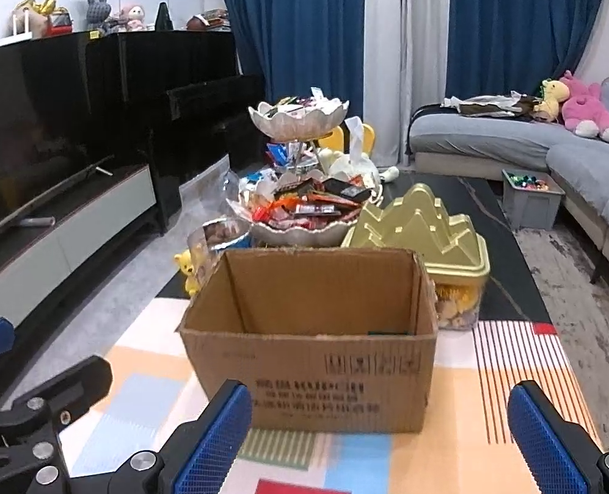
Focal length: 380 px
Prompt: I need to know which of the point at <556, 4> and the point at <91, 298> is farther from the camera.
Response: The point at <556, 4>

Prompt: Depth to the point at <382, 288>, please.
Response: 0.44 m

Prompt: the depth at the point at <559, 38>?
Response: 1.90 m

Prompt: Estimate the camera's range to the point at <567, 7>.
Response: 1.79 m

